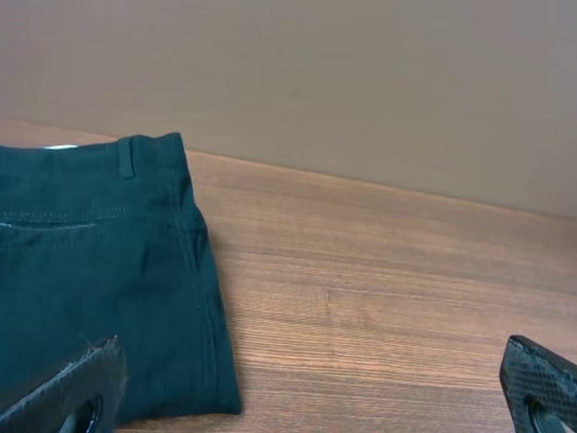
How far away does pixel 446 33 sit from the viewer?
20.11 inches

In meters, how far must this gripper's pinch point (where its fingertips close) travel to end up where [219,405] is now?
0.185

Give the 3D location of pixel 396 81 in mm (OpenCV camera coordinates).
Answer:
(155, -194, 548)

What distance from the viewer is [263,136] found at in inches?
23.65

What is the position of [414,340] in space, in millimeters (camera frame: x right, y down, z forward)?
(114, 113, 346)

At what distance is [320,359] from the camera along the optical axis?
1.023 ft

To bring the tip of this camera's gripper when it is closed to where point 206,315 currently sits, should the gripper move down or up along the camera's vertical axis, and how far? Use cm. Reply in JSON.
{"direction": "down", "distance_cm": 3.4}

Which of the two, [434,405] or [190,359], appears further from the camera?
[434,405]

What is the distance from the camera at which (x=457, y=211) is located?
605 millimetres

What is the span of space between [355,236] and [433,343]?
0.171 m

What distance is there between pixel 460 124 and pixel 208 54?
383 mm

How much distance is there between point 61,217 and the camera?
0.289 m

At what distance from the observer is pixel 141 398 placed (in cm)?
22.3

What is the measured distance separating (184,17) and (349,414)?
1.636 ft

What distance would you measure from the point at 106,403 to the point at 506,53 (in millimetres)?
617

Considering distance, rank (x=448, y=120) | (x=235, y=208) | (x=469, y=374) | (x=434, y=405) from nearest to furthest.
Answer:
(x=434, y=405) < (x=469, y=374) < (x=235, y=208) < (x=448, y=120)

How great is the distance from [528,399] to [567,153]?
67.6cm

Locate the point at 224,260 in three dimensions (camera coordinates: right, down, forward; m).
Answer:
(-0.064, 0.044, 0.399)

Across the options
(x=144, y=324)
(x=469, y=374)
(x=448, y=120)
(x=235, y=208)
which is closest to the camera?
(x=144, y=324)

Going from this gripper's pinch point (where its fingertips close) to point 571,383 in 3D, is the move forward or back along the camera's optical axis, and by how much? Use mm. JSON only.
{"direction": "back", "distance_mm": 28}

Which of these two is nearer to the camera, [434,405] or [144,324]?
[144,324]

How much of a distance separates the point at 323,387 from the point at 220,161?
0.397 meters

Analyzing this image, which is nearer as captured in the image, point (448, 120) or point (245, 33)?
point (245, 33)

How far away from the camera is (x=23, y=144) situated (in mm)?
532

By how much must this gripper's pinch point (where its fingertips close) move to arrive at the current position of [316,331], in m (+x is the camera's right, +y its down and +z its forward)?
(0.019, 0.066, 0.242)

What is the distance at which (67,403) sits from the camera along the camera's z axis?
77 millimetres

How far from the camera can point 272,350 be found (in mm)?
311
